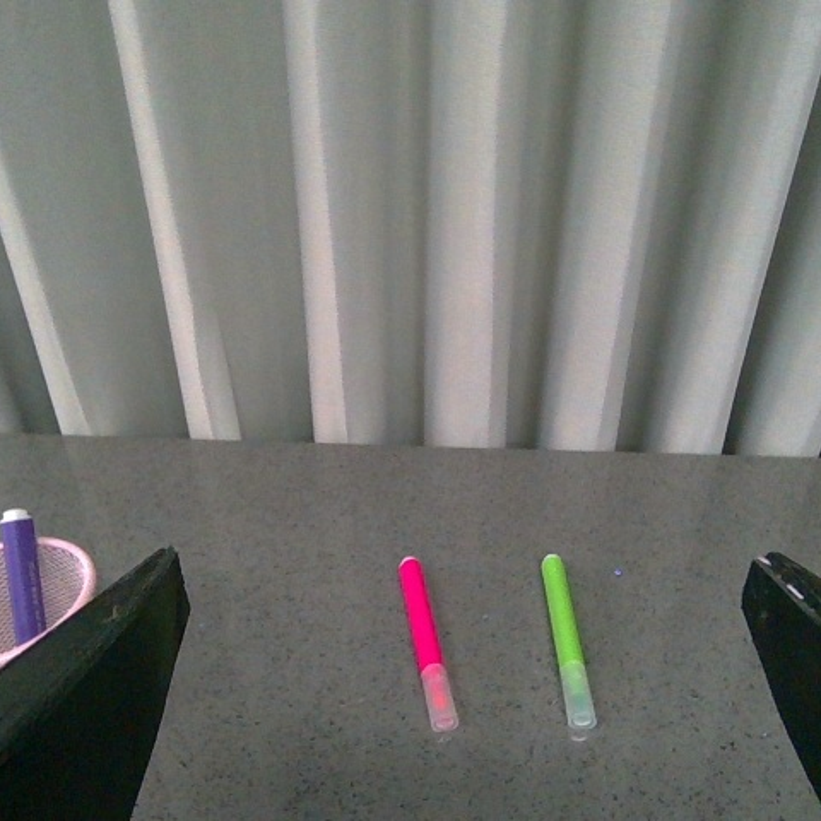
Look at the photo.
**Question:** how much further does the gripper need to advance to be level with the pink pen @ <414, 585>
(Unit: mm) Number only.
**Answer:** 269

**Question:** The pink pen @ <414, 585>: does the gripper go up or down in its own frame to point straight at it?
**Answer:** down

